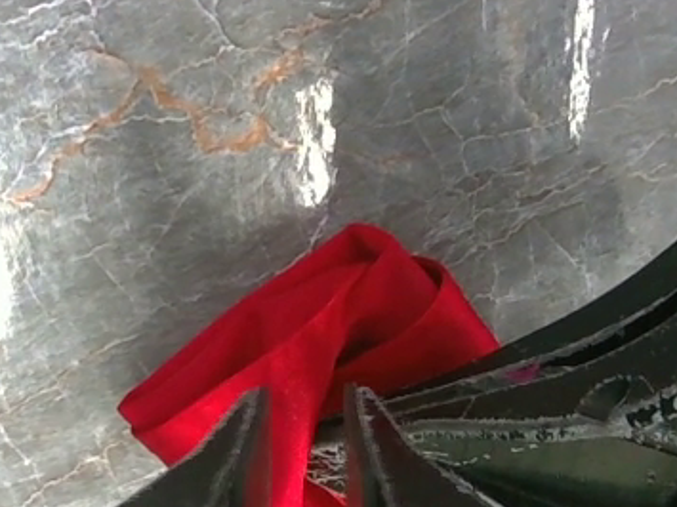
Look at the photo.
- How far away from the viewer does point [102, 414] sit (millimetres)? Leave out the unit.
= 180
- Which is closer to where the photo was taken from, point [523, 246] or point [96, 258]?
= point [96, 258]
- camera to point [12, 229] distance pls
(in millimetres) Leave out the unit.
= 161
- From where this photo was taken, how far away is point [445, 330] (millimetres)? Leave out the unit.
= 170
